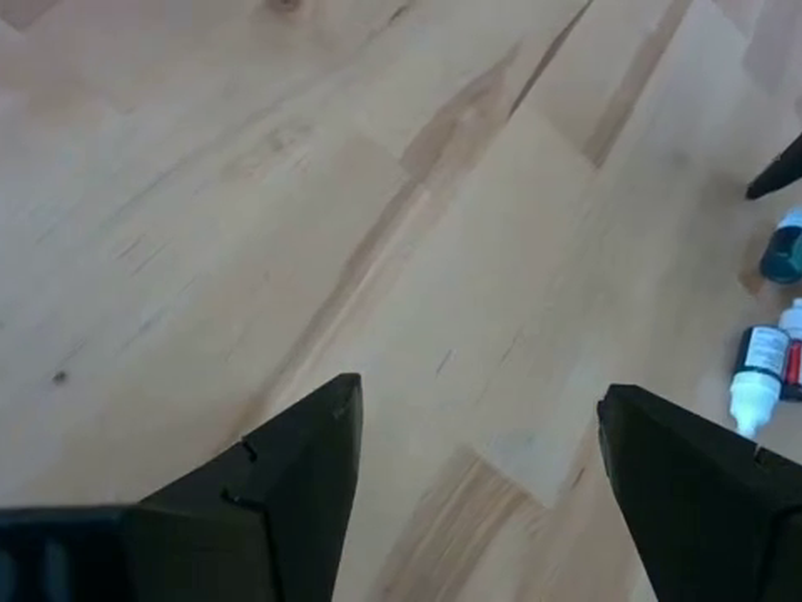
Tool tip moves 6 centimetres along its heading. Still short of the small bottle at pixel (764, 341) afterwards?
yes

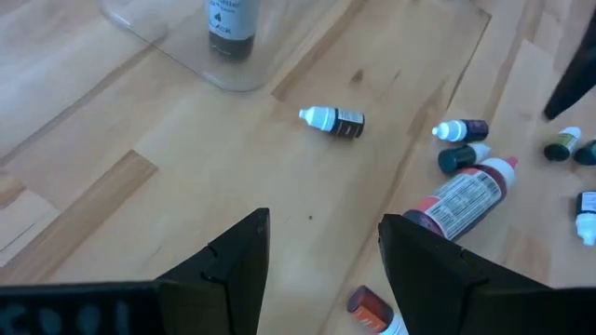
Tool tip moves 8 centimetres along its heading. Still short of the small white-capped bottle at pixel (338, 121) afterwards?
yes

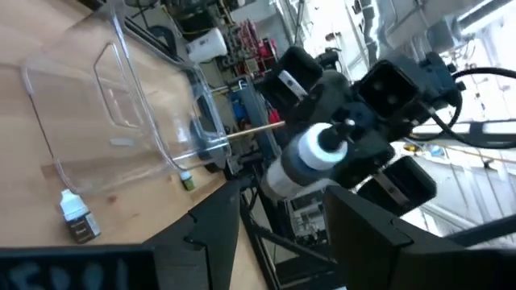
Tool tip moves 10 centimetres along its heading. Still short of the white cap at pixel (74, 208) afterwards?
no

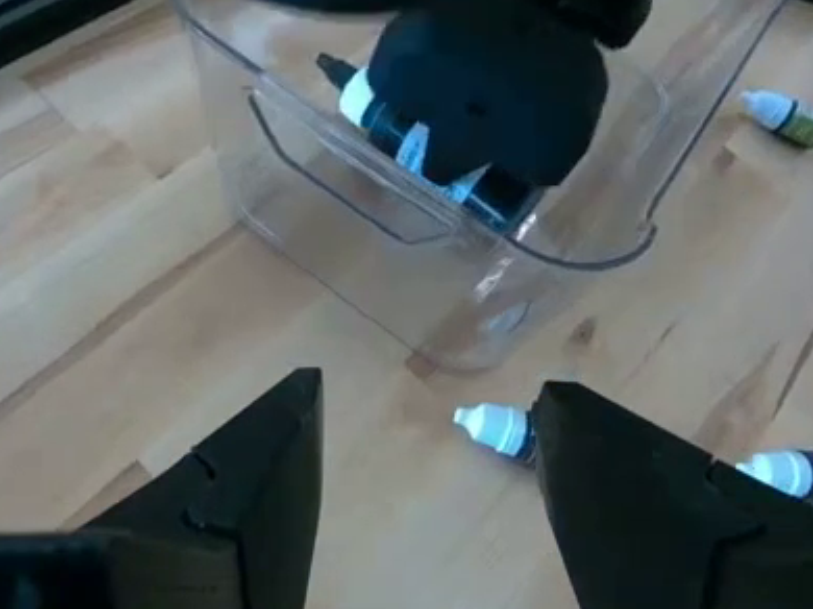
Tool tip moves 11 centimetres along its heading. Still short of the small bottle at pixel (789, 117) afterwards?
yes

